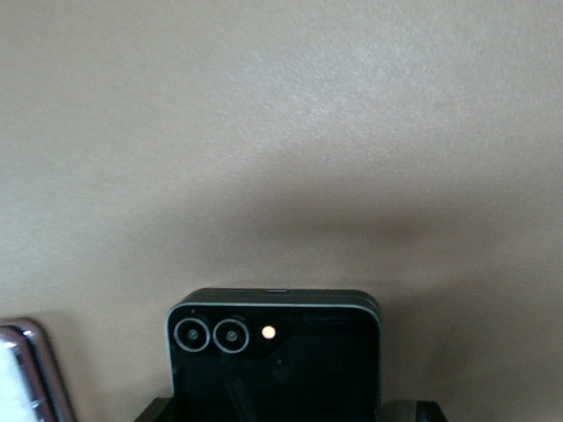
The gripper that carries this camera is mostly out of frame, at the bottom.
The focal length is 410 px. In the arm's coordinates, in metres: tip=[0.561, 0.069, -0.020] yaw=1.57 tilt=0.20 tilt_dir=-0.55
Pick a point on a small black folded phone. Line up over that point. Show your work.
Small black folded phone: pixel (276, 398)
Spot straight below the gripper: (297, 409)
Error right in the image ≈ -0.002 m
Error up in the image ≈ 0.022 m
Image right, in the arm's axes = (cos(yaw), sin(yaw)) = (cos(1.57), sin(1.57)) = (0.001, 1.000)
Image up, in the arm's axes = (-sin(yaw), cos(yaw)) = (-1.000, 0.001)
Move = error right × image right + error up × image up = -0.002 × (0.001, 1.000) + 0.022 × (-1.000, 0.001) = (-0.022, -0.002) m
Target = tip + move = (0.561, 0.069) + (-0.022, -0.002) = (0.539, 0.067) m
Length of the move = √((-0.022)² + (-0.002)²) = 0.022 m
Lined up before the move (within 0.02 m)? 0.022 ≥ 0.02, so no
